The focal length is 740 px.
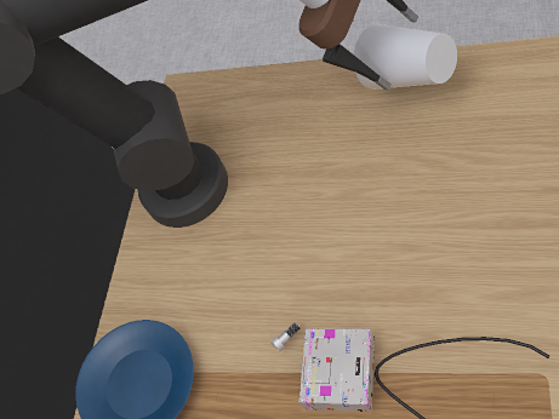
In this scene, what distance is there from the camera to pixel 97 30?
2299mm

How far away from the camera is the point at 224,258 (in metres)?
0.98

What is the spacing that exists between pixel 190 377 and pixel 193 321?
85 mm

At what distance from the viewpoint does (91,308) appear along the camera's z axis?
1337mm

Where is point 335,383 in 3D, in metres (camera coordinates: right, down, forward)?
(0.062, 0.193, 0.817)

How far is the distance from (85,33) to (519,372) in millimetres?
1890

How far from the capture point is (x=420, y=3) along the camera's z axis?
6.483 ft

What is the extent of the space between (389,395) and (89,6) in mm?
524

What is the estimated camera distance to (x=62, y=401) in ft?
4.07

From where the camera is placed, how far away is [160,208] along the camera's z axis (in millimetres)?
1006

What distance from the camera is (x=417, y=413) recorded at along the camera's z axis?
80.1cm

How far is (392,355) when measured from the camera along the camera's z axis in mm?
842

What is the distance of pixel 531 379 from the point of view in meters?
0.79

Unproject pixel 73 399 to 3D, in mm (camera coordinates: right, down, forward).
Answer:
(-363, 335, 1273)

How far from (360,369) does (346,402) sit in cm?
4.0

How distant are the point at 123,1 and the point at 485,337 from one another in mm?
530

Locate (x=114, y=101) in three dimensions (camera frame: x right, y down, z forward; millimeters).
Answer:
(-192, -126, 851)
